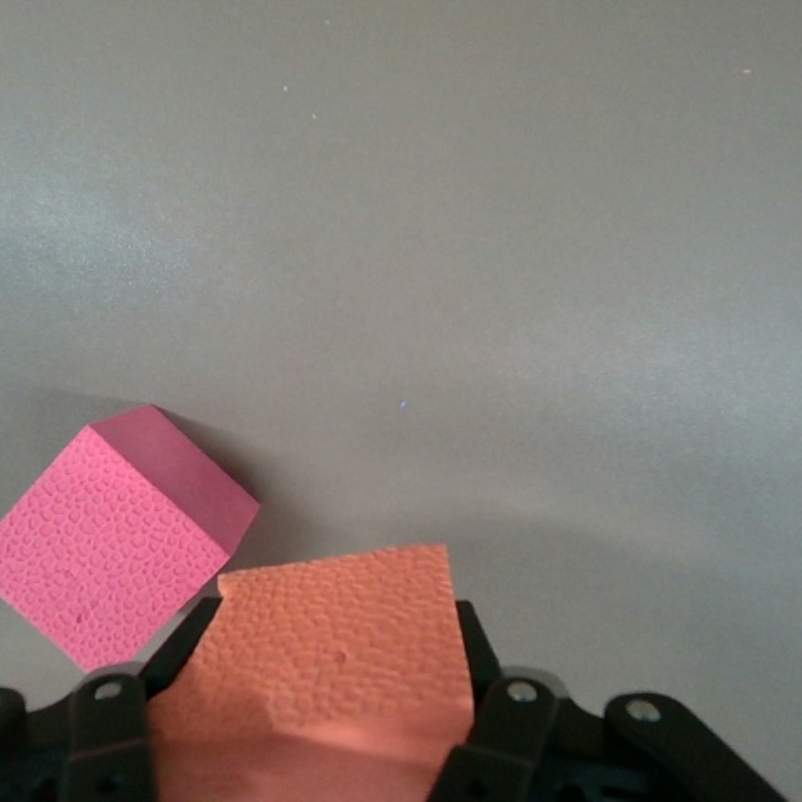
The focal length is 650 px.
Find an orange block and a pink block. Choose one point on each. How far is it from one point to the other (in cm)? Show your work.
Orange block: pixel (323, 689), depth ≈ 10.2 cm
Pink block: pixel (132, 518), depth ≈ 19.8 cm
Difference in the image plane ≈ 6.7 cm
Depth difference = 19.8 - 10.2 = 9.6 cm
Straight-line distance = √(difference in the image plane² + depth difference²) = √(6.7² + 9.6²) = 11.7 cm
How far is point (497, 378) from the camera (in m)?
0.255
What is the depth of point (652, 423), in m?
0.258
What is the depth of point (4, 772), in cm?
8.8
